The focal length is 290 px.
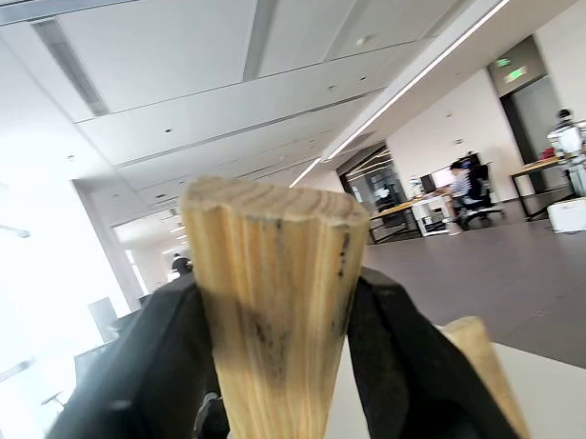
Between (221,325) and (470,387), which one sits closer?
(470,387)

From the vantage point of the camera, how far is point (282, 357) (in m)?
0.079

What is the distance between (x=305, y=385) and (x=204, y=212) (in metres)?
0.059

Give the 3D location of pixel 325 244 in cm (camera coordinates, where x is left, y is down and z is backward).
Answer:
(-0.8, 0.6, -6.7)

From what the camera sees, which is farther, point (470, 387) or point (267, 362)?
point (267, 362)

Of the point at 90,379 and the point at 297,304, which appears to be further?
the point at 297,304

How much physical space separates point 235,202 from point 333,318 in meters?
0.040

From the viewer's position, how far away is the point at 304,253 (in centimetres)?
6.8

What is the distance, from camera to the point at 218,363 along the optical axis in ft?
0.272

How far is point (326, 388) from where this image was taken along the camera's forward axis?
0.086 m

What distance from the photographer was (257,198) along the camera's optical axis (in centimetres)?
7.4

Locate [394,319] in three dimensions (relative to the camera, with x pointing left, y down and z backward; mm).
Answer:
(-22, 22, -61)

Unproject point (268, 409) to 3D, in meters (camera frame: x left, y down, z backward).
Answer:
(0.008, 0.061, -0.088)

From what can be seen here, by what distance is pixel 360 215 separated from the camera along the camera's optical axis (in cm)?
7.0

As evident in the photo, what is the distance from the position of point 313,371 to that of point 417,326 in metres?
0.037

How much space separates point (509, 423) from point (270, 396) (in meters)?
0.062

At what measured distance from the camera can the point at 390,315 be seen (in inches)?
2.46

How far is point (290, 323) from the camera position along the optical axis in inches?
2.92

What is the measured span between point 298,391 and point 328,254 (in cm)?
4.7

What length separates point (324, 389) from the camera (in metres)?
0.086
